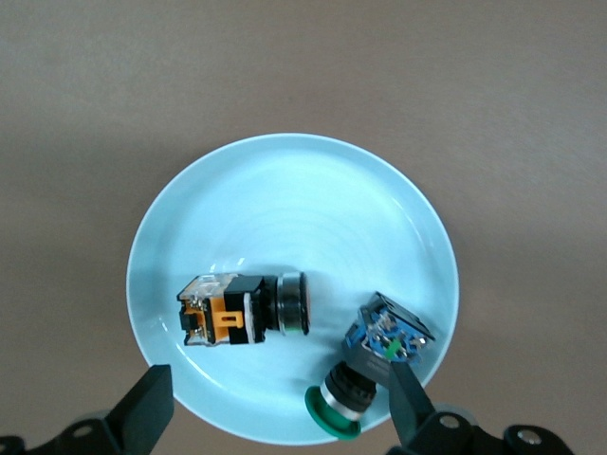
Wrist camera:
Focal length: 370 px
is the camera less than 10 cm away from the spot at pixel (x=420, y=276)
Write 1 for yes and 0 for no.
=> 0
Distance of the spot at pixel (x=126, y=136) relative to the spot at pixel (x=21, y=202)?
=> Close to 7.8 cm.
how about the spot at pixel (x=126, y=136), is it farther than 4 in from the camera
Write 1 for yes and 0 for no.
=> 1
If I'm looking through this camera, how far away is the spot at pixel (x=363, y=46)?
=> Roughly 19.6 cm from the viewpoint.
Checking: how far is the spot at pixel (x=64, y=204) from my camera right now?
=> Roughly 21.7 cm from the viewpoint.
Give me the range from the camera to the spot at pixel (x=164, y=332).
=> Somewhere near 22.4 cm.
